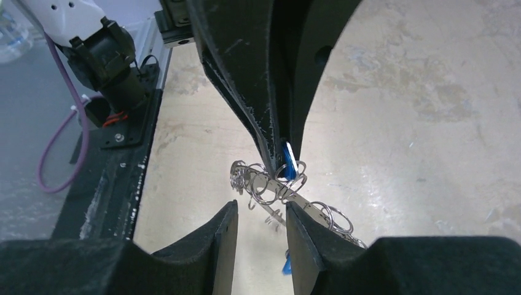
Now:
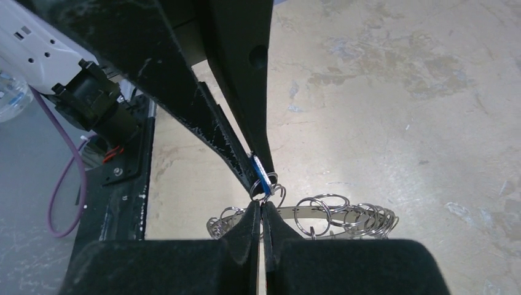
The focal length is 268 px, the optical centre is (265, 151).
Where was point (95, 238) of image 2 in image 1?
[87, 200]
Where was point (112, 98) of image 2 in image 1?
[126, 62]
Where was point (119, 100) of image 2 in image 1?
[131, 65]
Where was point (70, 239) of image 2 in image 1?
[60, 197]
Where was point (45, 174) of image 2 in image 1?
[39, 127]
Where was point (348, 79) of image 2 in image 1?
[361, 89]
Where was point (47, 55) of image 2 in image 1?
[70, 5]
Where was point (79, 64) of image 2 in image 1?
[101, 21]
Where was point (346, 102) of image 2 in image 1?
[357, 110]
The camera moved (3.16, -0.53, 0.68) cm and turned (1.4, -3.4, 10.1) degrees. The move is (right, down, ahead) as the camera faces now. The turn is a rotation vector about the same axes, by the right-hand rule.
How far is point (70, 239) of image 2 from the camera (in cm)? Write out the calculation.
In image 1: (60, 197)
Lens distortion: small
With the camera's turn undone = (60, 197) rotated by (-1.4, 3.4, -10.1) degrees = (94, 234)
Disparity in x = 94 - 70 = 24 px
Pixels from centre = 94 - 265 = -171 px
Depth = (focal length * move right - pixels from centre * move ahead) / disparity = (268 * 3.16 - (-171) * 0.68) / 24 = (846.88 - (-116.28)) / 24 = 963.16 / 24 = 40.1 cm
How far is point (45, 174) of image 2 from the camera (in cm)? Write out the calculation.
In image 1: (39, 127)
Lens distortion: small
With the camera's turn undone = (39, 127) rotated by (-1.4, 3.4, -10.1) degrees = (65, 171)
Disparity in x = 65 - 45 = 20 px
Pixels from centre = 65 - 265 = -200 px
Depth = (focal length * move right - pixels from centre * move ahead) / disparity = (268 * 3.16 - (-200) * 0.68) / 20 = (846.88 - (-136)) / 20 = 982.88 / 20 = 49.1 cm
